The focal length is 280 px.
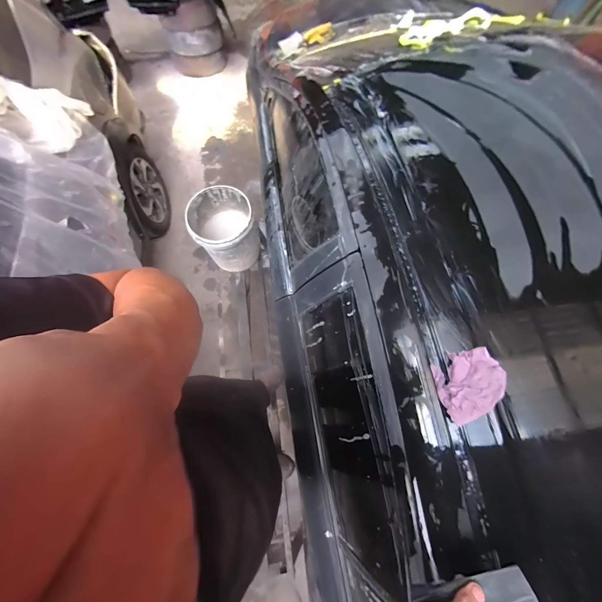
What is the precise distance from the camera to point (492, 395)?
1.473ft

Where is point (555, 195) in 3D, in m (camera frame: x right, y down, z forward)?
(0.525, -0.217, 0.569)

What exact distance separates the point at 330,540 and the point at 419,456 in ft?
1.675

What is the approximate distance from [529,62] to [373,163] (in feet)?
1.819

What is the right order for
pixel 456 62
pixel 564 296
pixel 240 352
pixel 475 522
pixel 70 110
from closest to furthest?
1. pixel 475 522
2. pixel 564 296
3. pixel 456 62
4. pixel 70 110
5. pixel 240 352

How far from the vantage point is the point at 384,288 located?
0.557 metres

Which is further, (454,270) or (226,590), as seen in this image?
(454,270)

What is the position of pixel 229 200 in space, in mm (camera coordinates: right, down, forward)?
(-350, -491, 1349)

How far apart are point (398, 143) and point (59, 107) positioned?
150.7cm

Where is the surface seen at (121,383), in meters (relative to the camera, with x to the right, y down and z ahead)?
(-0.072, 0.033, 0.111)

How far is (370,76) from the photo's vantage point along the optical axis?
0.799 meters

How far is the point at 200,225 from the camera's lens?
1.360 meters

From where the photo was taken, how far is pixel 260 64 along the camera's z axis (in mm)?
1493

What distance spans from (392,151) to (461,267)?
1.087 feet

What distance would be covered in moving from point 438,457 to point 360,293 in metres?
0.326

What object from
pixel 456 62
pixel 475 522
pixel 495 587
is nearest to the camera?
pixel 495 587

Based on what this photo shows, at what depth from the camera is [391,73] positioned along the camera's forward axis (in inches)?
30.83

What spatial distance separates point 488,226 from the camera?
56.0cm

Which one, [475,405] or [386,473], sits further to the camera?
[386,473]

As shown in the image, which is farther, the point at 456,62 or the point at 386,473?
the point at 456,62

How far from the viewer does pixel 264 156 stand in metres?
1.277

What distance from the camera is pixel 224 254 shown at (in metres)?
1.285

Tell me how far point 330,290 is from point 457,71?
705 millimetres
